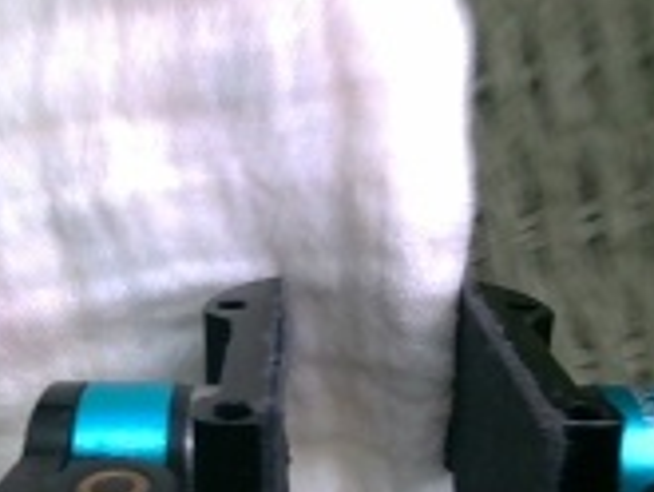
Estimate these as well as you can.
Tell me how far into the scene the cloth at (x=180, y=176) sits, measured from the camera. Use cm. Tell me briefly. Roughly 10.3 cm from the viewpoint.
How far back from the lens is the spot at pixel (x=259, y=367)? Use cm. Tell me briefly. That's 8.2 cm.
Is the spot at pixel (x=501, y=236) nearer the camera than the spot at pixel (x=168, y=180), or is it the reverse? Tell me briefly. The spot at pixel (x=168, y=180), by the look of it.
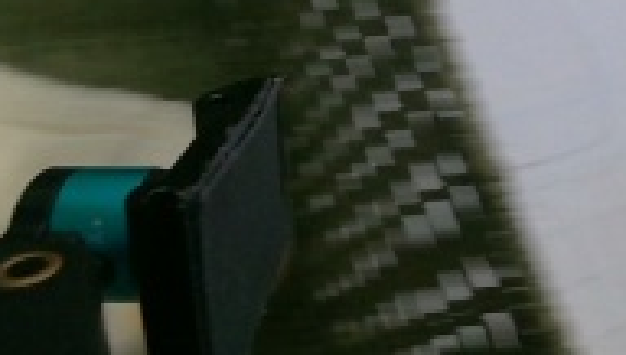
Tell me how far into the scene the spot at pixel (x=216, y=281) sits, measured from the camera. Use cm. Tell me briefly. Roughly 7.7 cm from the viewpoint.
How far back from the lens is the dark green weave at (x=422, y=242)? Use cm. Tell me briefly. That's 18.1 cm.
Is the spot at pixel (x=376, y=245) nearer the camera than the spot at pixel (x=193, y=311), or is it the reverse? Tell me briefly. The spot at pixel (x=193, y=311), by the look of it.
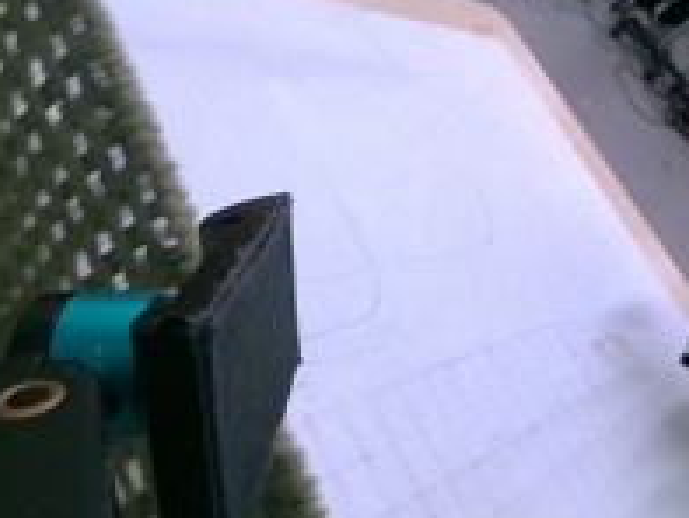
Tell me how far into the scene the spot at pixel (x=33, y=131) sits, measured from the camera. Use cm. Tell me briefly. Roughly 20.3 cm from the viewpoint.
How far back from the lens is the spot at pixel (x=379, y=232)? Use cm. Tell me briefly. That's 41.0 cm.
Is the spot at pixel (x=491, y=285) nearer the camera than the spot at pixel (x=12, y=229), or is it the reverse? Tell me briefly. The spot at pixel (x=12, y=229), by the look of it.
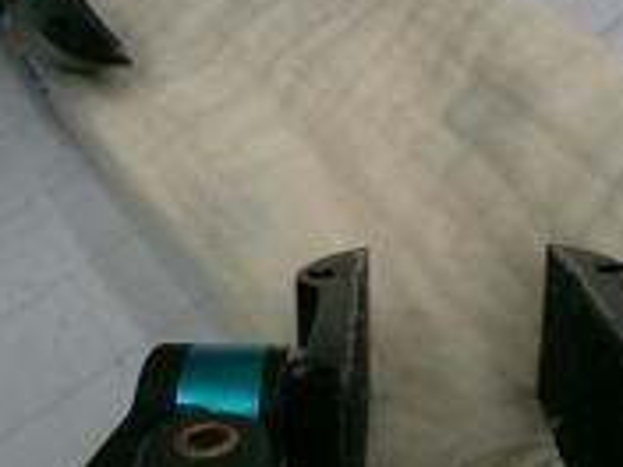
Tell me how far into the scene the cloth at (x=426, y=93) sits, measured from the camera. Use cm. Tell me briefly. Roughly 13.1 cm from the viewpoint.
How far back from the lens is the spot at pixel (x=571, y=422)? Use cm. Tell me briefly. That's 8.3 cm.
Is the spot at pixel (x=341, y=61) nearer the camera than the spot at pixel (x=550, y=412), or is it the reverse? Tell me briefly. The spot at pixel (x=550, y=412), by the look of it.
